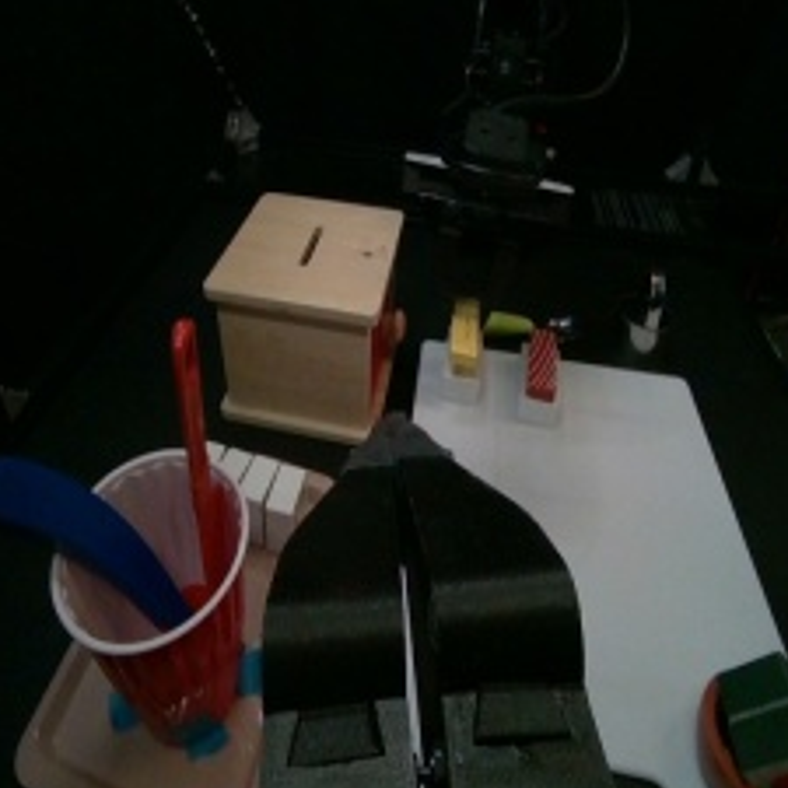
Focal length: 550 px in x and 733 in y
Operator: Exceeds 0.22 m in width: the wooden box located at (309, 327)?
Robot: No.
